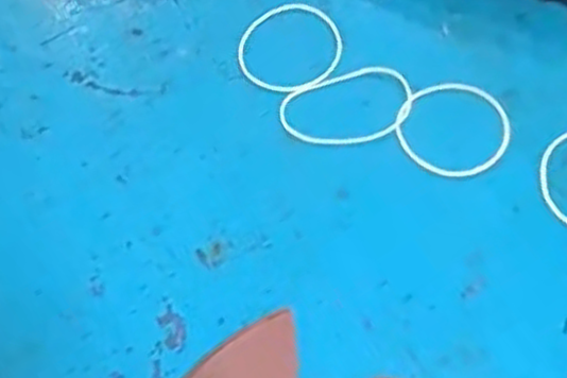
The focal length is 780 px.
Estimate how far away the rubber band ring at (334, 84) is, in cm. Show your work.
Endpoints: (279, 122), (413, 96)
Physical size ~ 7.0 cm
Apparent size = sqrt((413 - 279)**2 + (122 - 96)**2) = 136 px
Depth = focal length * physical size / apparent size = 780 * 7.0 / 136 = 40.1 cm
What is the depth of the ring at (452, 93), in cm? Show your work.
Endpoints: (393, 131), (511, 131)
Physical size ~ 6.0 cm
Apparent size = 511 - 393 = 118 px
Depth = focal length * physical size / apparent size = 780 * 6.0 / 118 = 39.7 cm
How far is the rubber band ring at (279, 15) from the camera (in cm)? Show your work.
Endpoints: (236, 49), (343, 49)
Physical size ~ 5.6 cm
Apparent size = 343 - 236 = 107 px
Depth = focal length * physical size / apparent size = 780 * 5.6 / 107 = 40.8 cm
